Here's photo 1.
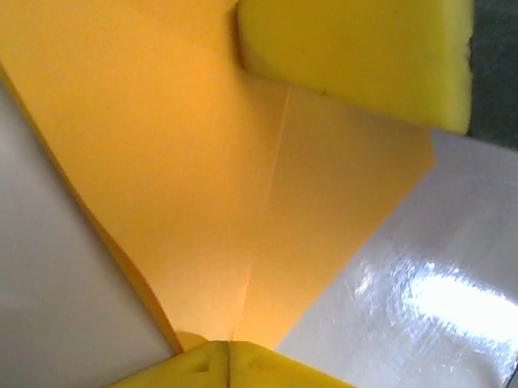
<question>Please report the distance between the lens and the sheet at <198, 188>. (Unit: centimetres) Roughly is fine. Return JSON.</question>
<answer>{"result_cm": 8}</answer>
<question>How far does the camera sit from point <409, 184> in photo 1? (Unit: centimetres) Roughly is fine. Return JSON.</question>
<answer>{"result_cm": 14}</answer>
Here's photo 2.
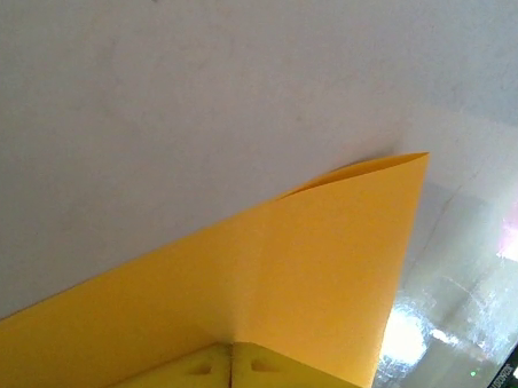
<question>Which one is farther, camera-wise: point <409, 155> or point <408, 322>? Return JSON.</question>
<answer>{"result": "point <408, 322>"}</answer>
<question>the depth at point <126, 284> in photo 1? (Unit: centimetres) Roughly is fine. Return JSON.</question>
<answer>{"result_cm": 8}</answer>
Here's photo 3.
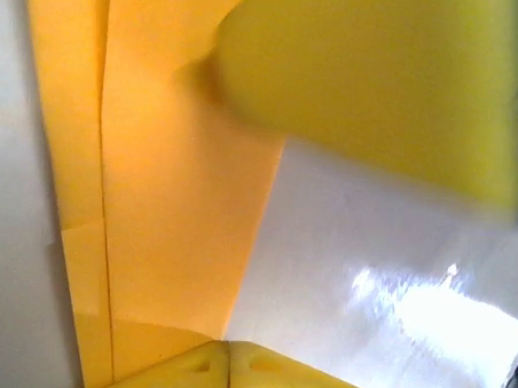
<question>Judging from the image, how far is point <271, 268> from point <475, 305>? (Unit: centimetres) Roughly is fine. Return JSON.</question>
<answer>{"result_cm": 13}</answer>
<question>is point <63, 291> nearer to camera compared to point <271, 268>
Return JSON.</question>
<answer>{"result": true}</answer>
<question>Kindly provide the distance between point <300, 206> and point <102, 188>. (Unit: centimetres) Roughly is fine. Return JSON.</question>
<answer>{"result_cm": 5}</answer>
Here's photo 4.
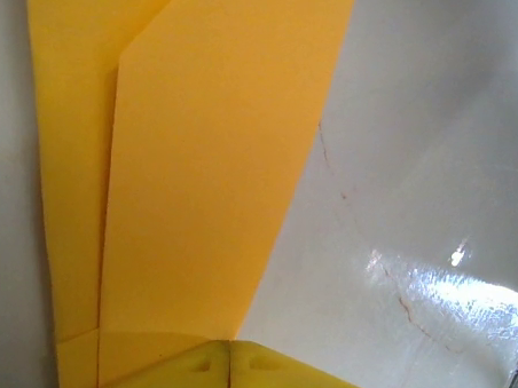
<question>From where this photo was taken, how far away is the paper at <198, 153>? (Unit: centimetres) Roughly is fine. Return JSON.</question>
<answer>{"result_cm": 8}</answer>
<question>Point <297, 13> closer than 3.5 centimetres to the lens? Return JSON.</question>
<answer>{"result": false}</answer>
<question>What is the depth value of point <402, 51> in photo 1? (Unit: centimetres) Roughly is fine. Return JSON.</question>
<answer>{"result_cm": 6}</answer>
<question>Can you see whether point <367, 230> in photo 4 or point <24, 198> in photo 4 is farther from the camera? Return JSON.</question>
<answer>{"result": "point <367, 230> in photo 4"}</answer>
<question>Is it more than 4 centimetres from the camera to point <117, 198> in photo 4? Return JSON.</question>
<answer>{"result": true}</answer>
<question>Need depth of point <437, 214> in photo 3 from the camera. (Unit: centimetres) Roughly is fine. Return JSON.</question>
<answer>{"result_cm": 15}</answer>
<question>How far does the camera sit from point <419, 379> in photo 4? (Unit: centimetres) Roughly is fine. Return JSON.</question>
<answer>{"result_cm": 17}</answer>
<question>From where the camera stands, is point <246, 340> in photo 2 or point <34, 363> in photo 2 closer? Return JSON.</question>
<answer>{"result": "point <34, 363> in photo 2"}</answer>
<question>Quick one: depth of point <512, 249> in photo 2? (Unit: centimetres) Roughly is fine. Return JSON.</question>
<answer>{"result_cm": 26}</answer>
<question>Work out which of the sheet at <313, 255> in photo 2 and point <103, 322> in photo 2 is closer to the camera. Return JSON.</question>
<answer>{"result": "point <103, 322> in photo 2"}</answer>
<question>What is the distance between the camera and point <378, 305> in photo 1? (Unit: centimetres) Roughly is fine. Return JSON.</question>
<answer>{"result_cm": 14}</answer>
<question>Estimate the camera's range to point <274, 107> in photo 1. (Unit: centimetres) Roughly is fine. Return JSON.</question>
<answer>{"result_cm": 9}</answer>
